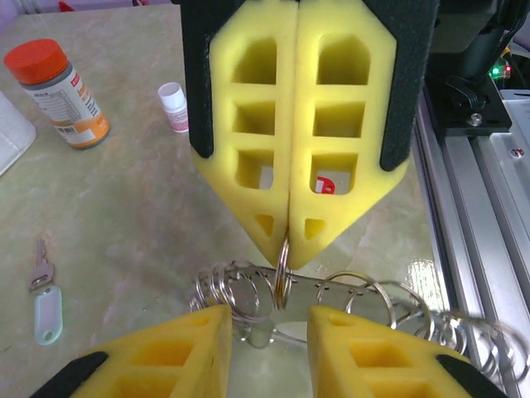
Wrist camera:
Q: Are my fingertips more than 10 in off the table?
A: No
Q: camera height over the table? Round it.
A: The lens's height over the table is 10 in.
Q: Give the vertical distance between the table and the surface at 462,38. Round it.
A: The surface at 462,38 is 7 in above the table.
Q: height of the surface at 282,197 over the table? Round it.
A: Relative to the table, the height of the surface at 282,197 is 7 in.
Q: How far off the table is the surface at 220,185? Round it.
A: Measured up from the table, the surface at 220,185 is at 7 in.
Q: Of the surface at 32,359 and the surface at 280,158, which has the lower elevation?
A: The one that's lower is the surface at 32,359.
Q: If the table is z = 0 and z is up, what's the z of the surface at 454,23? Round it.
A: The surface at 454,23 is 8 in above the table.
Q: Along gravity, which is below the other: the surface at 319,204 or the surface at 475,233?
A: Of the surface at 319,204 and the surface at 475,233, the surface at 475,233 is lower.
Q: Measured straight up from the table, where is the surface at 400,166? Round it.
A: The surface at 400,166 is 8 in above the table.
